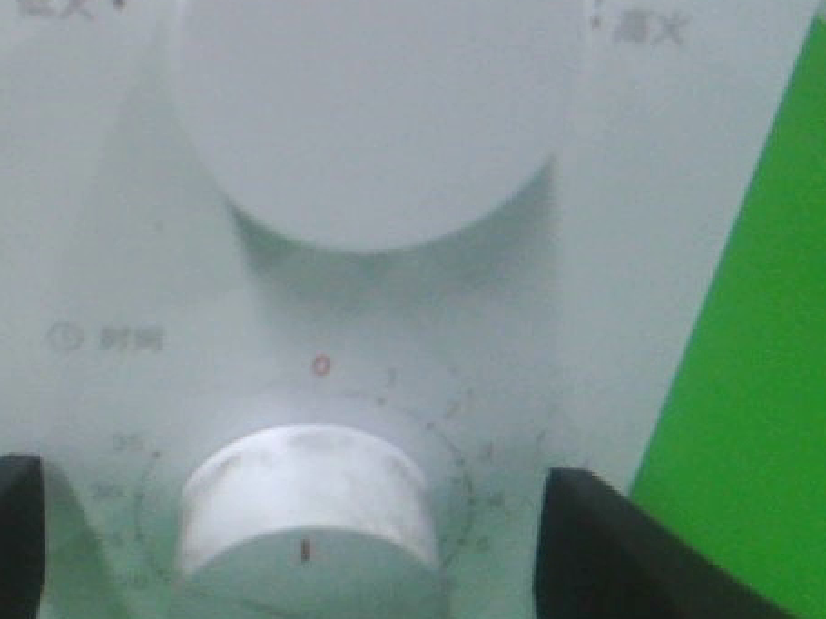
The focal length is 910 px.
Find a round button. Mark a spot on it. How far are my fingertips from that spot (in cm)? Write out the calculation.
Where the fingertips would meet: at (303, 525), depth: about 12.0 cm
Round button: at (376, 57), depth: about 7.8 cm
Ahead = object depth - fingertip depth = 7.8 - 12.0 = -4.2 cm
Right of the fingertips: about 0.6 cm
Down from the fingertips: about -5.1 cm
Straight-line distance = sqrt(ahead^2 + right^2 + down^2) = sqrt((-4.2)^2 + 0.6^2 + (-5.1)^2) = 6.6 cm
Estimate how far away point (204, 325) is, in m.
0.112
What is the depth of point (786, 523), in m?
0.269
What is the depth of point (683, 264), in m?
0.111
